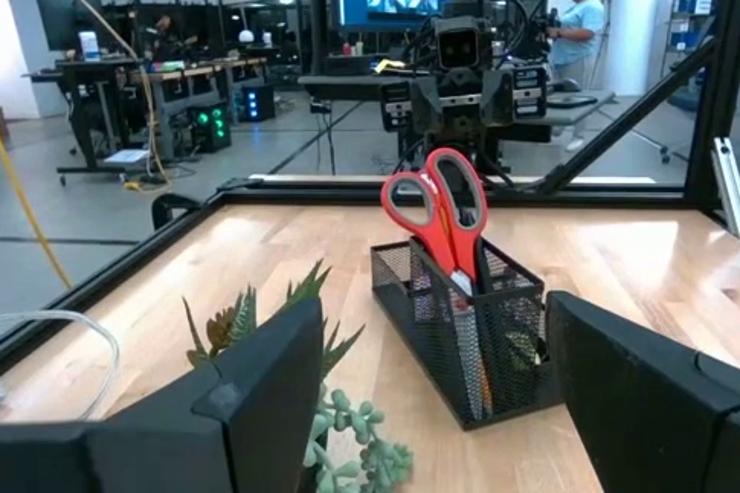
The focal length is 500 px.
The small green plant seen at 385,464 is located 19.8 cm from the end effector's fingertips.
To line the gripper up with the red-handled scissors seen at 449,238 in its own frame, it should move 3.5 cm to the right and 7.4 cm down.
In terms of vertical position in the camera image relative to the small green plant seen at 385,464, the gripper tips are further up.
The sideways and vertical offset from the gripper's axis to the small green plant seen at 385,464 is 1.0 cm to the left and 16.3 cm down.
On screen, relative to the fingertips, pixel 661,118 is higher.
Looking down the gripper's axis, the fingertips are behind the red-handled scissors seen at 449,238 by 22.7 cm.
